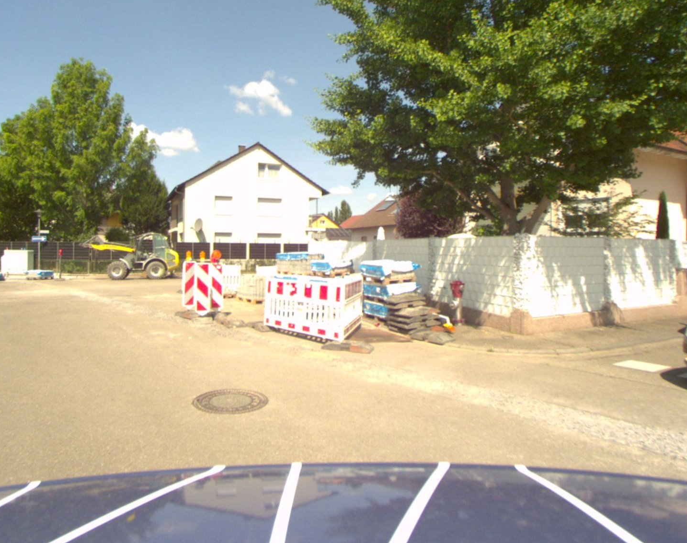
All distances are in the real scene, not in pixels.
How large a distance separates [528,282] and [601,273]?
2465 mm

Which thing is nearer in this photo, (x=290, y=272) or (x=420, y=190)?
(x=420, y=190)

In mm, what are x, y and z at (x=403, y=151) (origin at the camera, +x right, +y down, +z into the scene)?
(1317, -2769, 10053)

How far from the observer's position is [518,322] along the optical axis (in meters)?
8.86

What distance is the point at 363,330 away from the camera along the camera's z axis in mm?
10248

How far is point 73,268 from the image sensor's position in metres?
25.4

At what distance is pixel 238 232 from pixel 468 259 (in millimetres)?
25048

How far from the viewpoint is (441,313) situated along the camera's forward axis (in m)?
10.9

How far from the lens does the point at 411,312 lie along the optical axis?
9.64 metres

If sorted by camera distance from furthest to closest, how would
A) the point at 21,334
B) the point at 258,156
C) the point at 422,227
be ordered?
the point at 258,156, the point at 422,227, the point at 21,334

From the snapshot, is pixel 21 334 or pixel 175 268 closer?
pixel 21 334

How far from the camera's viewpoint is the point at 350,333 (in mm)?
8150

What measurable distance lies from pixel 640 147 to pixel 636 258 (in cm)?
371

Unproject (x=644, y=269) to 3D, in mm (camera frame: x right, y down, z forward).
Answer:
(7032, -98, 11247)

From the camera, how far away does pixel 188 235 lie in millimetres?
30929

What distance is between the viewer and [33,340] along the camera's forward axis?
23.8 feet

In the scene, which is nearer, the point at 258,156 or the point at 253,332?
the point at 253,332

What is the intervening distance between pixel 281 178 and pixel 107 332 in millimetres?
27164

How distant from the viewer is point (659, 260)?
1165cm

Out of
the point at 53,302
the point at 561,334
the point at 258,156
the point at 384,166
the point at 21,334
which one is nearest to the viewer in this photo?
the point at 21,334

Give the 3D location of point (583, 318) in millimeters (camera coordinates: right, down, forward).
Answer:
(5022, 964, 10007)

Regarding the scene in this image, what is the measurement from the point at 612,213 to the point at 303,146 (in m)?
9.70

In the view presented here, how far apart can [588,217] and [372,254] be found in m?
6.76
